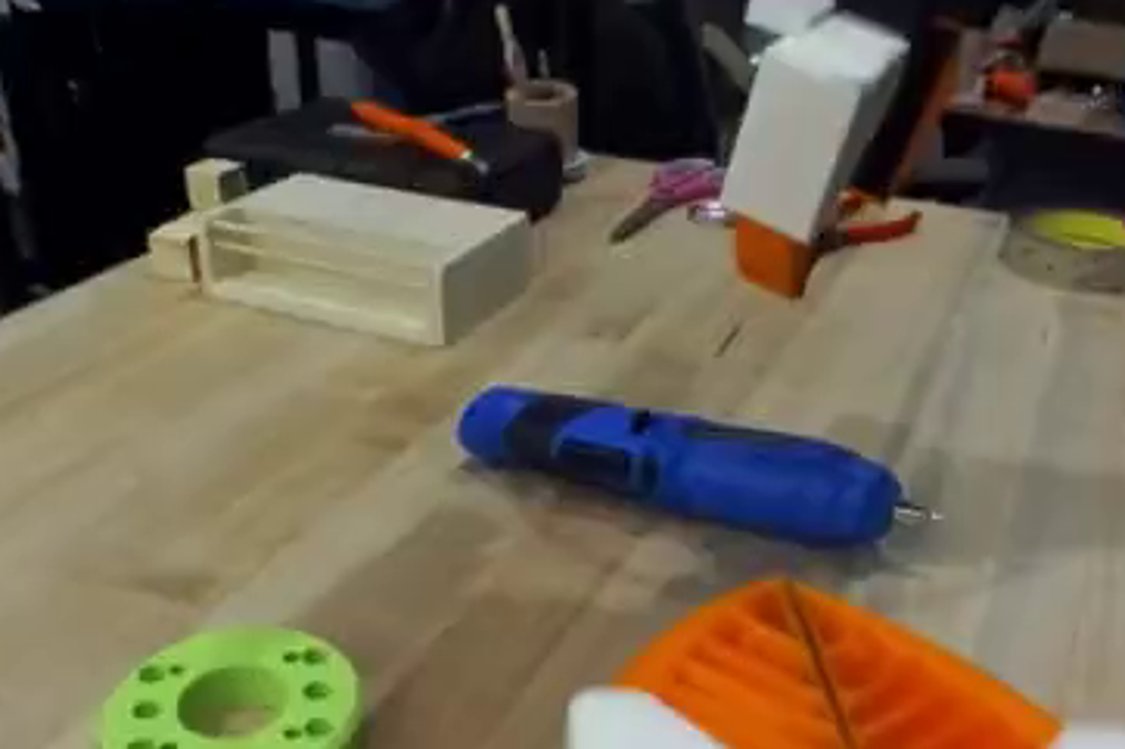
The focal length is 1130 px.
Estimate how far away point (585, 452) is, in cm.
52.2
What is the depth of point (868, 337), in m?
0.70
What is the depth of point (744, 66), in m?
1.55
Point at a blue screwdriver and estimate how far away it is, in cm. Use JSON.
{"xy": [784, 486], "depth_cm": 48.3}
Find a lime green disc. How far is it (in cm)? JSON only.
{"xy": [231, 716], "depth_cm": 40.7}
